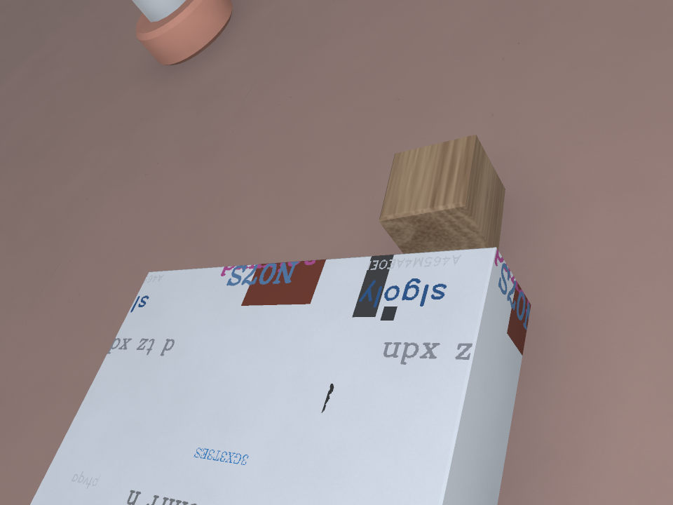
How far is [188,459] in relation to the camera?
246 millimetres

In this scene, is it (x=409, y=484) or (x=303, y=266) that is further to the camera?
(x=303, y=266)

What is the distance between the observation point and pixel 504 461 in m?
0.225

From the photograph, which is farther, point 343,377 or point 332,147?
point 332,147

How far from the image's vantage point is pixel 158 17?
556 mm

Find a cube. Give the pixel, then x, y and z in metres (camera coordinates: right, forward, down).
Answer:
(444, 198), at (0.041, 0.260, -0.021)

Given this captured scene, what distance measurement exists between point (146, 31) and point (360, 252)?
0.340 metres

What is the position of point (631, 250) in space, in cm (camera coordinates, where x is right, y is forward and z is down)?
(10.8, 24.9, -0.1)

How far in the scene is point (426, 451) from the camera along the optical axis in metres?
0.199

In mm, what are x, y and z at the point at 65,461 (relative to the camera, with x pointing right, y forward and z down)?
(-112, 281, 87)

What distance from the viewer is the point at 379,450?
0.680ft

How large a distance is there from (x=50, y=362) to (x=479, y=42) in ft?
1.014

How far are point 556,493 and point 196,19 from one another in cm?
46.2

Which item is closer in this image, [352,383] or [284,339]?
[352,383]

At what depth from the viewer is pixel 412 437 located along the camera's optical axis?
204 mm

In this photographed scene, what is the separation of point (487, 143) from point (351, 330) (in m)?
0.130

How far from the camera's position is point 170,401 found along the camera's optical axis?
269 millimetres

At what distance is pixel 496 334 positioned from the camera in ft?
0.744
